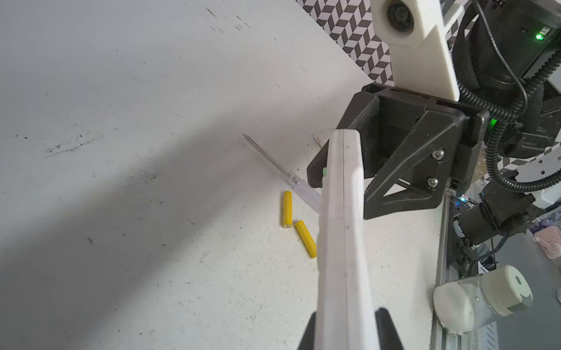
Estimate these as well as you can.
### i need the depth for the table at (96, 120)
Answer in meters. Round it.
0.29

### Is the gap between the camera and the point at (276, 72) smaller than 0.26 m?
no

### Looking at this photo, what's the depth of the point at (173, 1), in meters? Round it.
0.45

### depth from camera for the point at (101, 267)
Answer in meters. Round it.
0.23

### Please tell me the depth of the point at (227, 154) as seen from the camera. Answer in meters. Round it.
0.33

